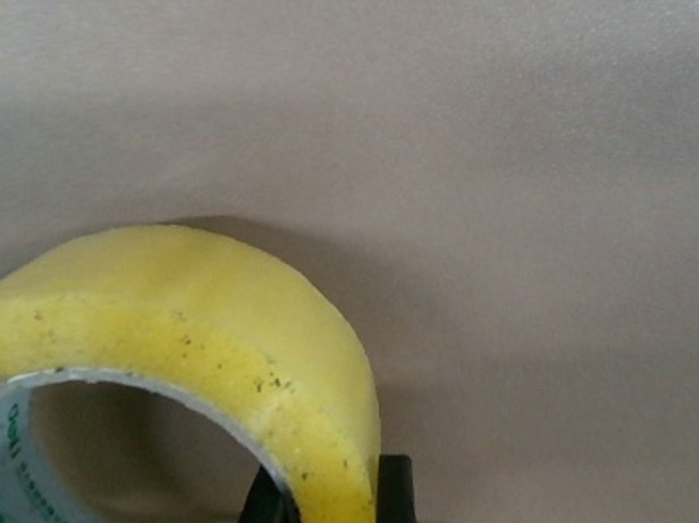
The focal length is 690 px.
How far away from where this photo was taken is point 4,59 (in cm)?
17.7

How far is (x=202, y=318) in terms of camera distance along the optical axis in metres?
0.13

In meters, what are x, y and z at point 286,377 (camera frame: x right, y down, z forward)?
(-0.012, 0.022, 0.131)

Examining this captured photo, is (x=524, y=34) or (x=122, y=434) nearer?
(x=524, y=34)

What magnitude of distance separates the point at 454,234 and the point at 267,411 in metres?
0.08

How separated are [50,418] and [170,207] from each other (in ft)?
0.21

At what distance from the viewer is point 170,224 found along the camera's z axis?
182 millimetres

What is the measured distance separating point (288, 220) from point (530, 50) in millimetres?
76

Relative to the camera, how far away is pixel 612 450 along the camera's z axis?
0.20 metres

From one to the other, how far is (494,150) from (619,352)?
0.222 feet

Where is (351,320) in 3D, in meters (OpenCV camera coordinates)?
(0.001, 0.016, 0.191)

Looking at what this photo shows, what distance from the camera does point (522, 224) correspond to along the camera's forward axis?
0.599ft

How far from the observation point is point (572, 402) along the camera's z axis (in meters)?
0.20

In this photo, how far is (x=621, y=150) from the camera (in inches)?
6.93

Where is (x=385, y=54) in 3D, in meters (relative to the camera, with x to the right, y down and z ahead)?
(0.009, -0.052, 0.172)

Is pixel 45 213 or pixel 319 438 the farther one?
pixel 45 213

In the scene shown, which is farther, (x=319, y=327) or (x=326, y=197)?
(x=326, y=197)

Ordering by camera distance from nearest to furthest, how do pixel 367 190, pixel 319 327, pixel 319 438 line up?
pixel 319 438 < pixel 319 327 < pixel 367 190

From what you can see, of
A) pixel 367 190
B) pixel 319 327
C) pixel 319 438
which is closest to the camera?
pixel 319 438

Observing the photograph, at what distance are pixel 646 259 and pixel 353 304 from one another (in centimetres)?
8.0

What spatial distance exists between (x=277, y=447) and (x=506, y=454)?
9.2 centimetres

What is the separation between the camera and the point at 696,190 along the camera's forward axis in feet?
0.58

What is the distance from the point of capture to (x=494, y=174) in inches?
7.05
